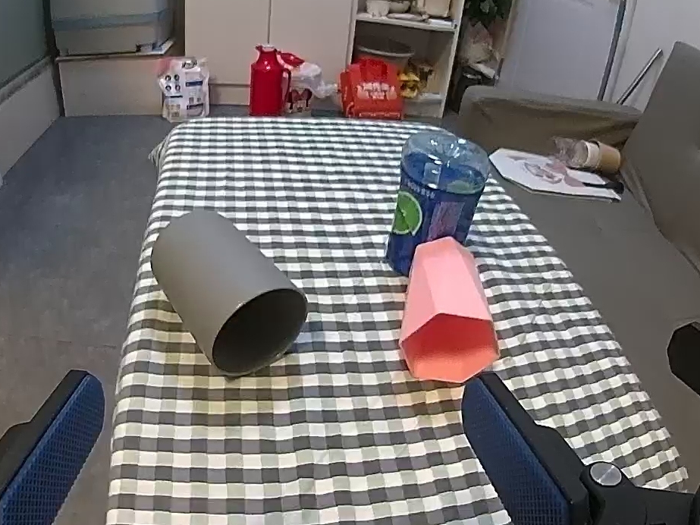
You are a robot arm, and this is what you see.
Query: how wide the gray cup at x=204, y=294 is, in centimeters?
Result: ~7 cm
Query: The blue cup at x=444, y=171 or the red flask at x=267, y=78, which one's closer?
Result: the blue cup
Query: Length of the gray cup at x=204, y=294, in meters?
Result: ~0.12 m
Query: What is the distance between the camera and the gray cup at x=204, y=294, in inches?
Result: ~11 in
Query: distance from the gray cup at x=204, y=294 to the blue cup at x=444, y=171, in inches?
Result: ~8 in
